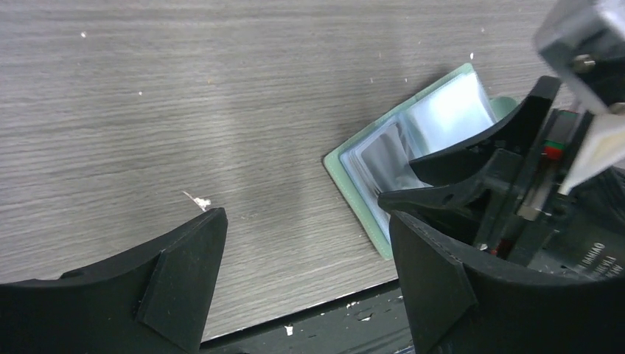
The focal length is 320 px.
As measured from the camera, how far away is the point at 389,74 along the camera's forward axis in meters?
0.27

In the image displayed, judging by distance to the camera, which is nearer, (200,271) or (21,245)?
(200,271)

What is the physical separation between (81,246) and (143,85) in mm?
110

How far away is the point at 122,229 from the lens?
0.680 ft

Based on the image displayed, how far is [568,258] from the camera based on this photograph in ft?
0.51

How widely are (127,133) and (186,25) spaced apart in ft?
0.27

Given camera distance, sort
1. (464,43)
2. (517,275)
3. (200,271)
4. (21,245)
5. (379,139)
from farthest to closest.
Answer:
(464,43) → (379,139) → (21,245) → (200,271) → (517,275)

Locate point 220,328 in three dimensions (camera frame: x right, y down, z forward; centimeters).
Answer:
(-6.7, 11.0, 23.2)

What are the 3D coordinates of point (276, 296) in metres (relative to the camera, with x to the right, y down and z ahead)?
(-0.028, 0.092, 0.245)

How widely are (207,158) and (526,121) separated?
19.9cm

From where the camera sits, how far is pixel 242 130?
0.23m

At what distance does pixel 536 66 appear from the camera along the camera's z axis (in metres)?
0.33

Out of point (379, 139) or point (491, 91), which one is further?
point (491, 91)

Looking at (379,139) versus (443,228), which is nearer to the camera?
(443,228)

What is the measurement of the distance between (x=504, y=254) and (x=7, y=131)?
0.29 m

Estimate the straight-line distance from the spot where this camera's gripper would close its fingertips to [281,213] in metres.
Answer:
0.10

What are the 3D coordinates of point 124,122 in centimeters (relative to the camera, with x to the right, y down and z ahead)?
(-12.2, -3.6, 20.5)

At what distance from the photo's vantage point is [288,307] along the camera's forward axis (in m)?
0.25

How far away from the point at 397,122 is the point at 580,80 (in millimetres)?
157

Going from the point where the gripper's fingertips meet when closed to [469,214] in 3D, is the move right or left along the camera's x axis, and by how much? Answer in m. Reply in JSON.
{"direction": "right", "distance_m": 0.091}

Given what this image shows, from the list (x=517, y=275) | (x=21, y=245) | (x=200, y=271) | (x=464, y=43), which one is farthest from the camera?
(x=464, y=43)

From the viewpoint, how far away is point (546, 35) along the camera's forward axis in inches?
4.33

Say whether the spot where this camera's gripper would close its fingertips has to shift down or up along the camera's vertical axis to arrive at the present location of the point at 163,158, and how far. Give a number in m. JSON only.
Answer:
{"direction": "up", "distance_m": 0.032}

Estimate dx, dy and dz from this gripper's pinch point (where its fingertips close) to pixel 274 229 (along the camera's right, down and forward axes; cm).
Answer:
(-2.6, 2.1, 9.3)

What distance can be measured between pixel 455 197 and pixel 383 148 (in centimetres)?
9.2

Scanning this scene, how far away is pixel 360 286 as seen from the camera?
27.1cm

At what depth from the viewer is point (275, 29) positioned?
0.774ft
